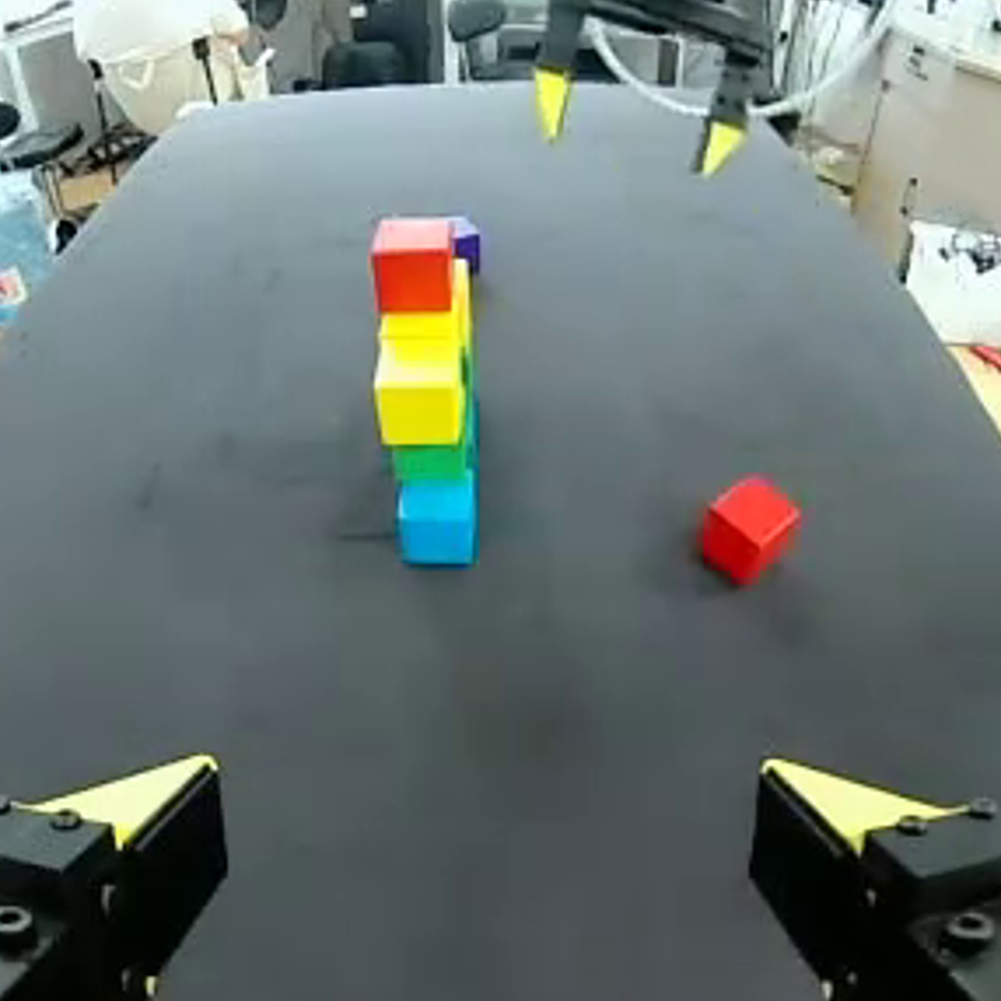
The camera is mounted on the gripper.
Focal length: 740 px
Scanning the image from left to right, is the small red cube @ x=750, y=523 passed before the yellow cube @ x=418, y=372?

no

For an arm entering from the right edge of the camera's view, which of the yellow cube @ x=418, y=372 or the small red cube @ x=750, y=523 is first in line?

the small red cube

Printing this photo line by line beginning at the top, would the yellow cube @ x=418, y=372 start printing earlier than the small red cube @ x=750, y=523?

yes

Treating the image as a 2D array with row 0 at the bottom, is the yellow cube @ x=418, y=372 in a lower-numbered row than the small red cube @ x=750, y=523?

no

